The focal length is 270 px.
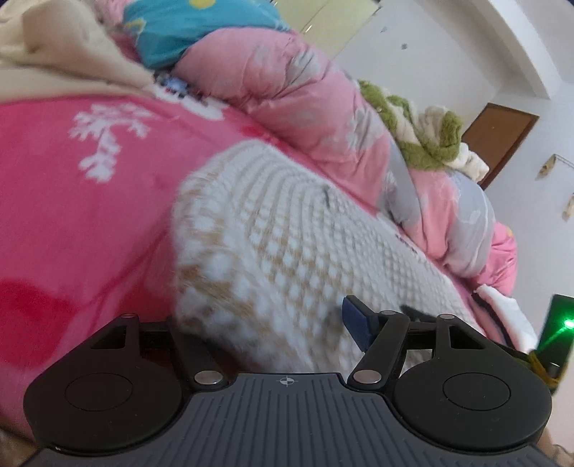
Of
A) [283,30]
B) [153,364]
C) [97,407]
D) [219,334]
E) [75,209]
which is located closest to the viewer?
[97,407]

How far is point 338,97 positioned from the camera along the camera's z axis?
0.492 metres

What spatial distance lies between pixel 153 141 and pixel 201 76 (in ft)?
0.954

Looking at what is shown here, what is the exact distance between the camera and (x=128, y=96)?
251 millimetres

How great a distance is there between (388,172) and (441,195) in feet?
0.525

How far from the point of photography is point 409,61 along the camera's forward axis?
6.493 feet

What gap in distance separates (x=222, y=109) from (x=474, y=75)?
2960 millimetres

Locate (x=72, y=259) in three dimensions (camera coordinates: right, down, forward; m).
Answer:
(-0.101, 0.011, 0.096)

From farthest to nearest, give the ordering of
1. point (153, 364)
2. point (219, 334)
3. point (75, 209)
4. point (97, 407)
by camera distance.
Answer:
point (75, 209) > point (219, 334) > point (153, 364) > point (97, 407)

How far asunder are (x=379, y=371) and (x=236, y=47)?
530 mm

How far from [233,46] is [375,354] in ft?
1.722

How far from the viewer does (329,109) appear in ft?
1.602

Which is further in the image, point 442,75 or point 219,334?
point 442,75

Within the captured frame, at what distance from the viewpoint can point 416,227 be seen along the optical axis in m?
0.626

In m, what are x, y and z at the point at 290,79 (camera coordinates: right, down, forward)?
(0.006, -0.315, 0.477)

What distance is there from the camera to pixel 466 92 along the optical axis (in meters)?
2.064

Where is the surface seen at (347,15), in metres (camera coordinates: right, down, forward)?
(0.465, -1.706, 1.528)

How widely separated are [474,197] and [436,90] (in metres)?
2.229

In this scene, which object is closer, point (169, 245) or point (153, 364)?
point (153, 364)

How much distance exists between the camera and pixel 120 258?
117 mm

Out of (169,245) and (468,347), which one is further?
(169,245)

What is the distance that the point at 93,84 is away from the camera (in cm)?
19.1

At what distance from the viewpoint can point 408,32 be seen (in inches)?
71.51
